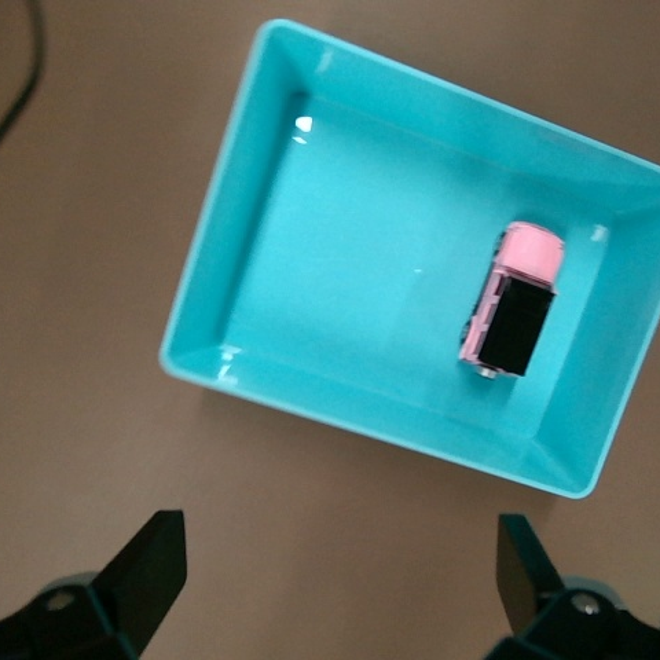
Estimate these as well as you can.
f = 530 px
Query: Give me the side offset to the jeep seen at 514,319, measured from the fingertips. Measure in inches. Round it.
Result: right 5 in
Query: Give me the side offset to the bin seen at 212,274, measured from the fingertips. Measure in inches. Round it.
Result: left 4 in
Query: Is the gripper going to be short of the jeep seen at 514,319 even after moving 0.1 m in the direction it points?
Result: yes
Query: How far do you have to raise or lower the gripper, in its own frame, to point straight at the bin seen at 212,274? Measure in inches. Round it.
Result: up 3 in
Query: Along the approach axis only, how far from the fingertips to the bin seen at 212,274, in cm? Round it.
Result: approximately 24 cm
